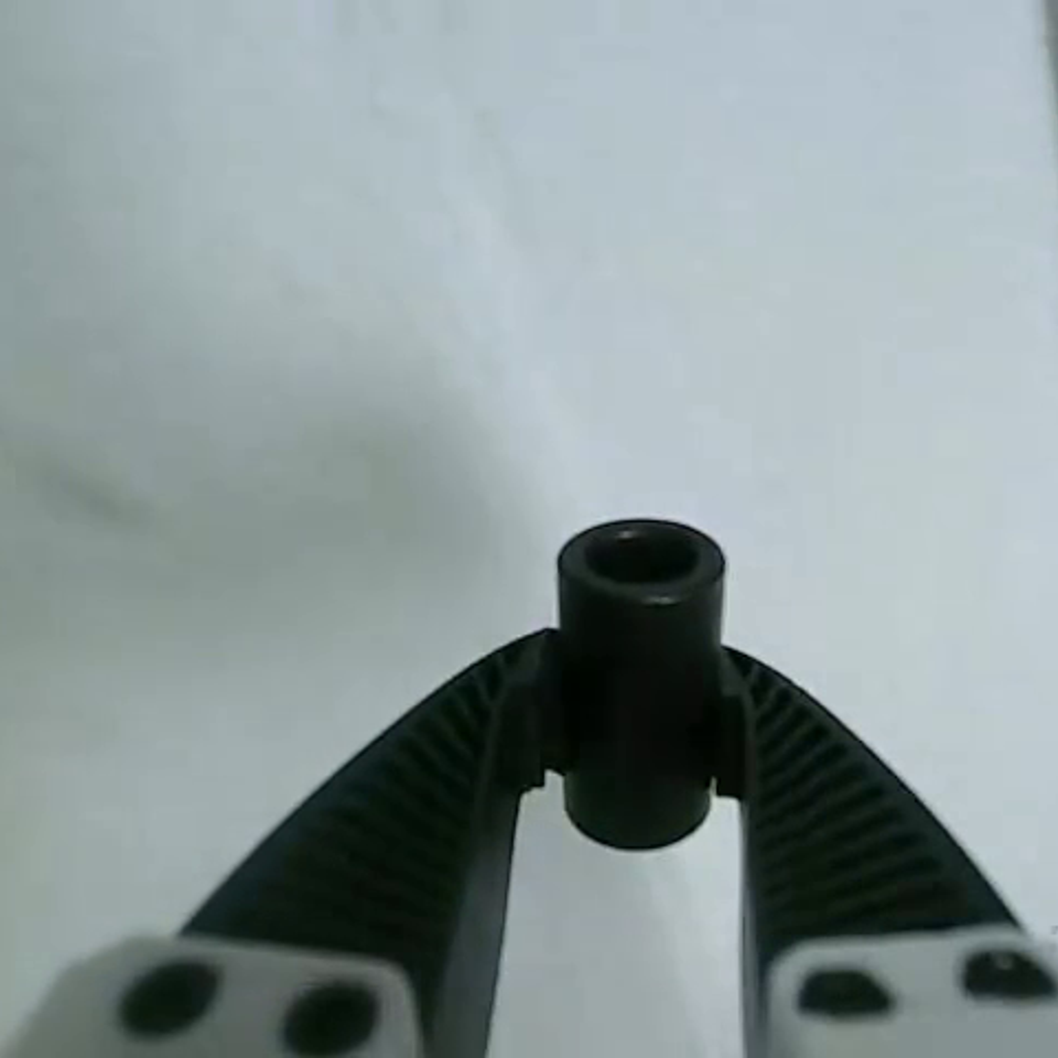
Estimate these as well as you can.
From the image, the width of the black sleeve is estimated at 2.1 centimetres.
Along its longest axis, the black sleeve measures 4.4 centimetres.
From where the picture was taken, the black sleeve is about 11.9 centimetres away.
